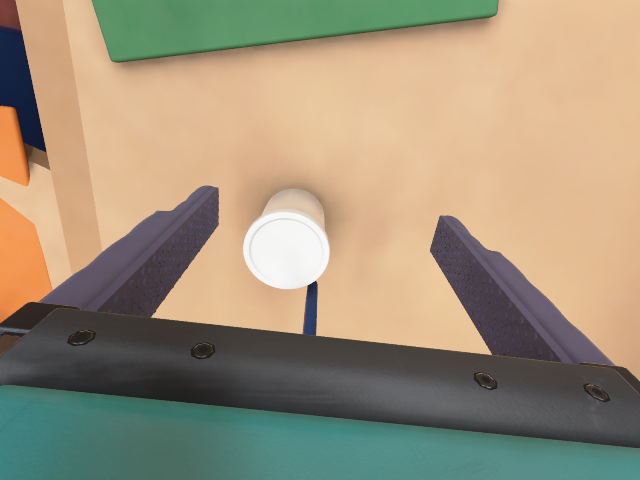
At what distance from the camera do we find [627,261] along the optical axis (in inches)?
15.39

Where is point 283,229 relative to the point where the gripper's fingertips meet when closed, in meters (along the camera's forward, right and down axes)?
(0.083, -0.035, 0.003)

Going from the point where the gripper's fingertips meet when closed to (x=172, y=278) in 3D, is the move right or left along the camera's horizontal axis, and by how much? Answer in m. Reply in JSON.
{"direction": "left", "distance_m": 0.065}

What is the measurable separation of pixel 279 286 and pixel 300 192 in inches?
3.88

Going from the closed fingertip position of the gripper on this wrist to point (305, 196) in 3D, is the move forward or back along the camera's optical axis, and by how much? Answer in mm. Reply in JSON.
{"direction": "forward", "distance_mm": 137}

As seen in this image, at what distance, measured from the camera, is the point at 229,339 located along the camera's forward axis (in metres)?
0.07

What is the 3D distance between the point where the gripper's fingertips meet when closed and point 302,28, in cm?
18.5

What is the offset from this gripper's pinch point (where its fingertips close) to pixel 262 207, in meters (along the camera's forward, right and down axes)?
(0.163, -0.066, -0.023)

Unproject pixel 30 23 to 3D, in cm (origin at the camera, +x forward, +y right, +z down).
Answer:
(30.3, -25.1, -18.8)

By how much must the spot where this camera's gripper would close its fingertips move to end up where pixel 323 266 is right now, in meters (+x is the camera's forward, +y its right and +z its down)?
(0.095, -0.002, 0.035)

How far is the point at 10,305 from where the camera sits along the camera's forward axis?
477mm

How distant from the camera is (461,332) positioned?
0.44 meters

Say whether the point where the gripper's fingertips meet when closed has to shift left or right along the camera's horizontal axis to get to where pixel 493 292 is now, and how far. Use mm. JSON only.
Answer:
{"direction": "right", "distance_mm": 64}

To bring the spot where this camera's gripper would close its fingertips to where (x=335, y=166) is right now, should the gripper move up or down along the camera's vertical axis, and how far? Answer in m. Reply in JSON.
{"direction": "up", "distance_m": 0.062}

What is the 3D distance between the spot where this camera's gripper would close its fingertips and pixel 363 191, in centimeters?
16.4

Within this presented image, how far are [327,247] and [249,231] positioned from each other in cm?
6.6

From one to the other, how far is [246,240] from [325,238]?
0.07 m

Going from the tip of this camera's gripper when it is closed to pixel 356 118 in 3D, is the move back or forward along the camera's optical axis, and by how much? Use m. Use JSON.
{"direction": "forward", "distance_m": 0.123}

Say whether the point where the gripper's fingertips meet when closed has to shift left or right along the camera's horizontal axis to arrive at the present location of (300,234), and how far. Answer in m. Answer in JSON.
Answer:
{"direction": "left", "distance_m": 0.021}

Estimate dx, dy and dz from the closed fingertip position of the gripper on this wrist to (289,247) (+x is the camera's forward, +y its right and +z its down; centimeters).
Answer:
(9.0, -3.1, 1.8)
